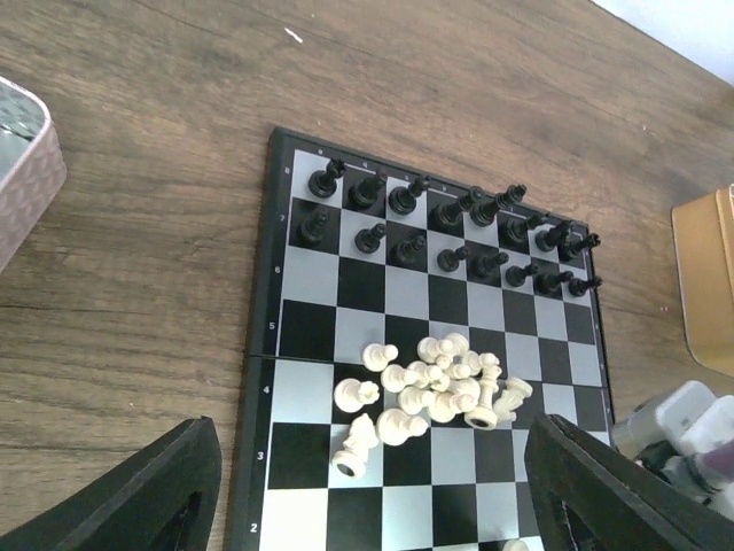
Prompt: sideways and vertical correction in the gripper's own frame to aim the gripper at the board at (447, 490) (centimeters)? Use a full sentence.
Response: It's 4.3 cm right and 14.8 cm down in the gripper's frame.

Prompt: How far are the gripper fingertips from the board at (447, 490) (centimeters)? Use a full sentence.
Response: The board is located 19.1 cm from the end effector's fingertips.

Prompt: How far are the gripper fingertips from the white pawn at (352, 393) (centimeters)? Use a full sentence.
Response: The white pawn at (352, 393) is located 14.9 cm from the end effector's fingertips.

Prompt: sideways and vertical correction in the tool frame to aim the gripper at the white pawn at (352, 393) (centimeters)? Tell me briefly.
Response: The gripper should go 1.1 cm left and 8.5 cm down.

